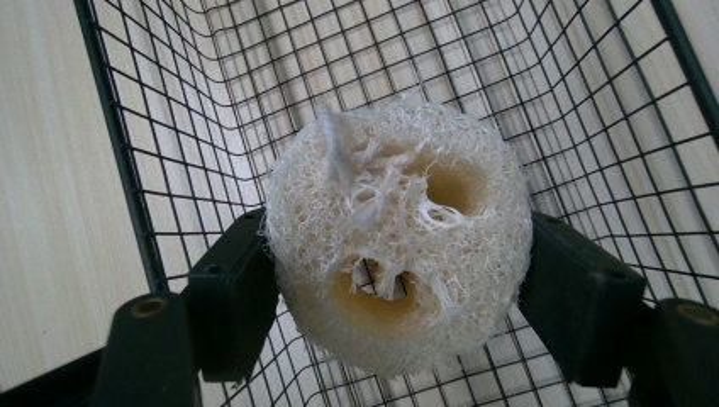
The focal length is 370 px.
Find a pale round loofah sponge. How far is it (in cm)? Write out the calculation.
Pixel: (401, 212)
Opposite edges: (386, 105), (414, 372)
Apparent span = sqrt((414 - 386)^2 + (372 - 105)^2) = 268 px
Real span: about 5.7 cm
Depth = focal length * real span / apparent span = 370 * 5.7 / 268 = 7.9 cm
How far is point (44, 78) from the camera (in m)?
0.203
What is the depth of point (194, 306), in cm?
6.7
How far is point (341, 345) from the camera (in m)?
0.079
